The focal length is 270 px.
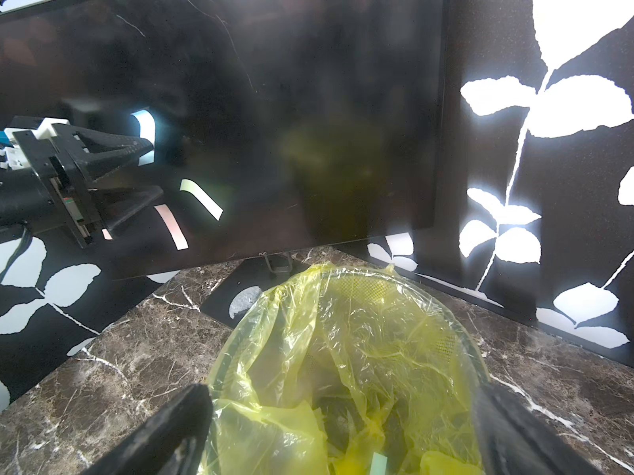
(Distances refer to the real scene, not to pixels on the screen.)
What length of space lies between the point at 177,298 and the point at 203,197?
0.378 metres

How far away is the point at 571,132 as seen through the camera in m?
0.334

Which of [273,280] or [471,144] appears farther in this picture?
[273,280]

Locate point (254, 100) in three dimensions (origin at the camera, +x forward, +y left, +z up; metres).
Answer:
(0.339, 0.074, 0.156)

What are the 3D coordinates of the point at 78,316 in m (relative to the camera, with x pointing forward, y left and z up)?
(0.638, 0.531, -0.166)

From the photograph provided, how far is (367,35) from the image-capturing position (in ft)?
0.963

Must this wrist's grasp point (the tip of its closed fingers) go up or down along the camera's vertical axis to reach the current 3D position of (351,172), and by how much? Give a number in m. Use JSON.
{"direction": "up", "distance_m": 0.141}

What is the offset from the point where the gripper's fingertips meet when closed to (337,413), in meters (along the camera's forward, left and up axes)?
(0.303, -0.024, -0.197)

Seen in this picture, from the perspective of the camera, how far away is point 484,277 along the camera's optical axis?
540mm

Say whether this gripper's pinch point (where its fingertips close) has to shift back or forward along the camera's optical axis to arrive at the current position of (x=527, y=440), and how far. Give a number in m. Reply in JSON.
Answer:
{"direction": "back", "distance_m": 0.032}

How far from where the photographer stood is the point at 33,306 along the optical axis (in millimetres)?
577

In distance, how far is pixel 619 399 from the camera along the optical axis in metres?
0.383

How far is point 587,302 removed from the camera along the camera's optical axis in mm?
430

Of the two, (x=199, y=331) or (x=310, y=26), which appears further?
(x=199, y=331)

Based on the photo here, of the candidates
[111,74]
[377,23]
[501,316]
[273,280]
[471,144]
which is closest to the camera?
[377,23]

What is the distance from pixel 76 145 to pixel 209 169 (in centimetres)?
13.9

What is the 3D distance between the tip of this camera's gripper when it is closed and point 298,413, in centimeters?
16.7

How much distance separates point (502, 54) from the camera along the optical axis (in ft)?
1.122

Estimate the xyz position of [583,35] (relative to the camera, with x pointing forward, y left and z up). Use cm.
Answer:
(28.6, -30.5, 21.5)

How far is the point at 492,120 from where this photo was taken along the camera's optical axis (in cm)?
38.9

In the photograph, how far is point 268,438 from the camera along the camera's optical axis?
0.218m

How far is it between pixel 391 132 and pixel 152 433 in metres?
0.363

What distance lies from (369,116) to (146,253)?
42.4 centimetres

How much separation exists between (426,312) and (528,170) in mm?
302

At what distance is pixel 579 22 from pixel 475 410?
0.421 meters

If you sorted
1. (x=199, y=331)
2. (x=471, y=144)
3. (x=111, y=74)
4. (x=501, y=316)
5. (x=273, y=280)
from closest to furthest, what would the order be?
(x=111, y=74) → (x=471, y=144) → (x=501, y=316) → (x=199, y=331) → (x=273, y=280)

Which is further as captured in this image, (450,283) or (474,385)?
(450,283)
